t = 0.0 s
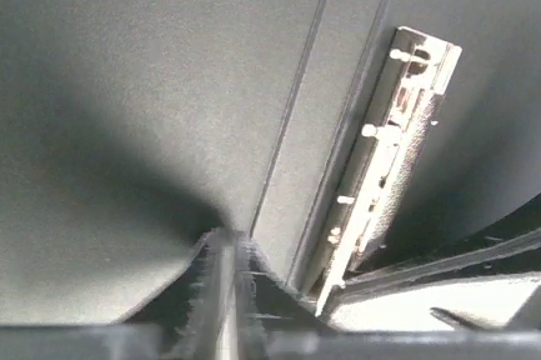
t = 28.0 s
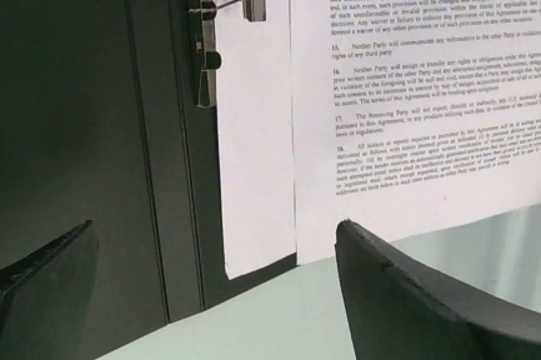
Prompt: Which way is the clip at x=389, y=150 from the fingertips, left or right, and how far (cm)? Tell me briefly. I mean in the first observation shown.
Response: It comes to 5.5 cm right.

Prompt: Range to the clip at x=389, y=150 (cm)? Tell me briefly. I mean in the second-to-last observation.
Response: The clip at x=389, y=150 sits about 15.4 cm away.

